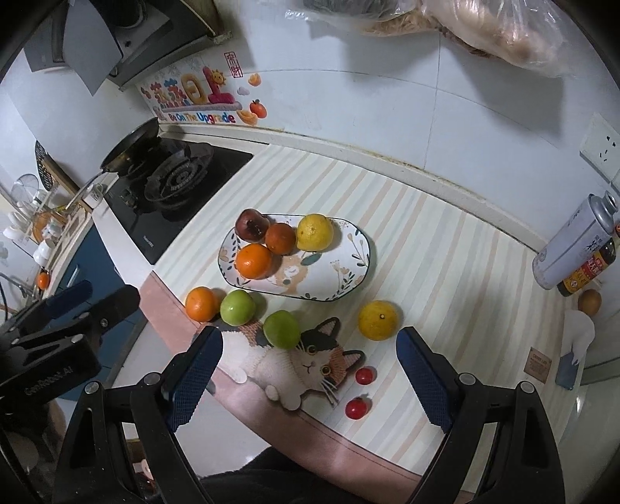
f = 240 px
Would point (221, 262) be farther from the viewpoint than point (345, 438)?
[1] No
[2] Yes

[2]

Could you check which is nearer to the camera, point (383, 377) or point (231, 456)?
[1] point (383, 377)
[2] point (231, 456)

[1]

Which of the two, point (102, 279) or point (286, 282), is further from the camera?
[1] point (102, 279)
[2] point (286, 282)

[1]

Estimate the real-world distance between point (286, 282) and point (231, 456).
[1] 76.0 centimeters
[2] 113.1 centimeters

[2]

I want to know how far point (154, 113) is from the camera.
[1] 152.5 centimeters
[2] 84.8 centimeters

[2]

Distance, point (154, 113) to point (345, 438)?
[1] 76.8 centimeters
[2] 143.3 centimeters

[2]

